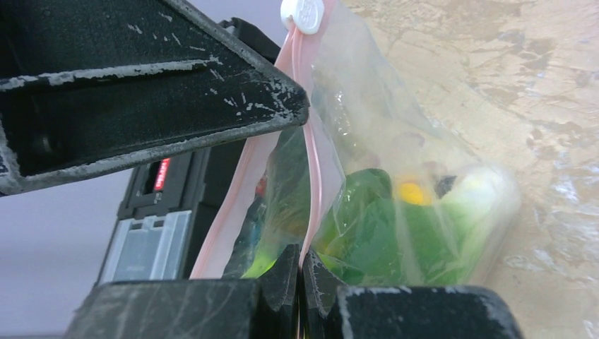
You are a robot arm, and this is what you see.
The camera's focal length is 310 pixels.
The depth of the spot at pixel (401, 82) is 19 inches.
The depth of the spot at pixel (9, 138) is 3 inches.
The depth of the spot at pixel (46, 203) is 21 inches.
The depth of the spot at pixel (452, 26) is 18 inches.
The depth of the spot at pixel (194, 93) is 4 inches.
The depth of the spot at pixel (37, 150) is 3 inches.
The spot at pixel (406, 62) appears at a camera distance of 19 inches.
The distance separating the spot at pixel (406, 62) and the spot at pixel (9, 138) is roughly 20 inches.
